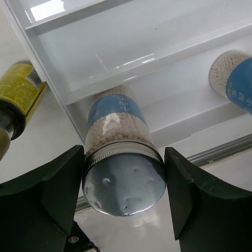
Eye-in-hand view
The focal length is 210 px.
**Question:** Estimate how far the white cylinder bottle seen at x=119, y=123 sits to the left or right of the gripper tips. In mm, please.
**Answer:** Left: 4 millimetres

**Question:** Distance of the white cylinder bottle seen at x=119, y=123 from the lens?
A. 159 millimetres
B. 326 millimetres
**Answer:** A.

